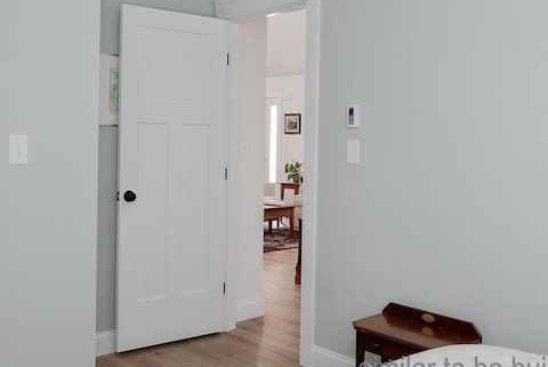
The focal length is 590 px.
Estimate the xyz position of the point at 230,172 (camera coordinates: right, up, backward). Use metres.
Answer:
(-0.30, 0.08, -4.04)

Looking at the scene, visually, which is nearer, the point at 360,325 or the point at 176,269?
the point at 360,325

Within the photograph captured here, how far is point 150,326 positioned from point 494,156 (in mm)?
2295

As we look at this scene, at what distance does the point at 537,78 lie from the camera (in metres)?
2.45

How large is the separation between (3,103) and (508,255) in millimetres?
2261

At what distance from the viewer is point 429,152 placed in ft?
9.35

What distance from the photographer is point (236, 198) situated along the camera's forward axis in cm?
410

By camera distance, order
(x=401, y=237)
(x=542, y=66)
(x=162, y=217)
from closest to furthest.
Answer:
(x=542, y=66) < (x=401, y=237) < (x=162, y=217)

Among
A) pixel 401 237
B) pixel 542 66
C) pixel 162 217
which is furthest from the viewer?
pixel 162 217

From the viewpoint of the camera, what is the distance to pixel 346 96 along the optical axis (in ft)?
10.5

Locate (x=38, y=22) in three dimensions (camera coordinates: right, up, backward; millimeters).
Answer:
(-1041, 710, -2550)

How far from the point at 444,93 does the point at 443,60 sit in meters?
0.16

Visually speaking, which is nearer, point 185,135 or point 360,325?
point 360,325

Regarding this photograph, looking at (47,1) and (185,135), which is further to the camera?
(185,135)

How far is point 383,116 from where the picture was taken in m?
3.05

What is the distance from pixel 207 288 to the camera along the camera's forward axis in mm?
3950

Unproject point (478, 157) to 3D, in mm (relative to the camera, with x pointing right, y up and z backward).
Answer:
(915, 118, -2660)

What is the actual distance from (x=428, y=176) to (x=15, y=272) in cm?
195

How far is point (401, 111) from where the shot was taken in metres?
2.96

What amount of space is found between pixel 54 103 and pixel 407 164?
5.59 ft

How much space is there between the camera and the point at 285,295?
201 inches

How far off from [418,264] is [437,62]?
981 mm

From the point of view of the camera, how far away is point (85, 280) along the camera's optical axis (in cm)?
278
